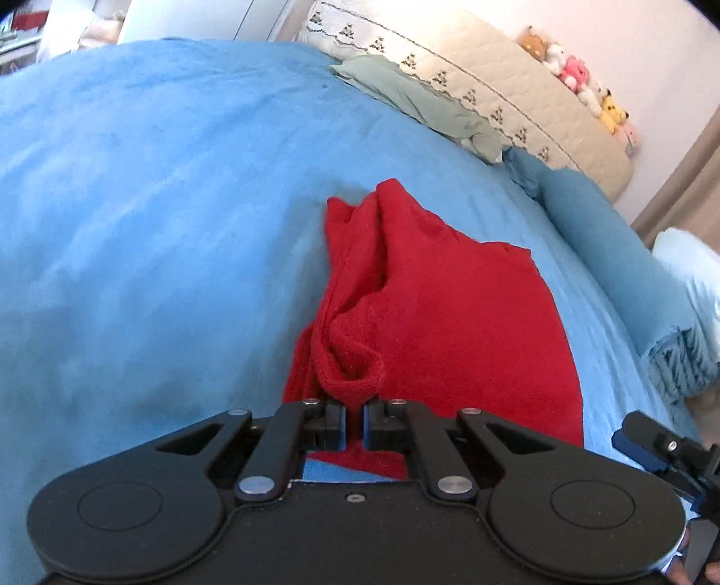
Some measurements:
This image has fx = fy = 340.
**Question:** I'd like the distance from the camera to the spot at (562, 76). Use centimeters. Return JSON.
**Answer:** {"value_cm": 107.1}

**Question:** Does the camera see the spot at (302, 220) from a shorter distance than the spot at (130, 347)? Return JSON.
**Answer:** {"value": false}

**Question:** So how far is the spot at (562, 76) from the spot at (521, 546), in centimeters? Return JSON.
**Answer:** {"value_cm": 181.3}

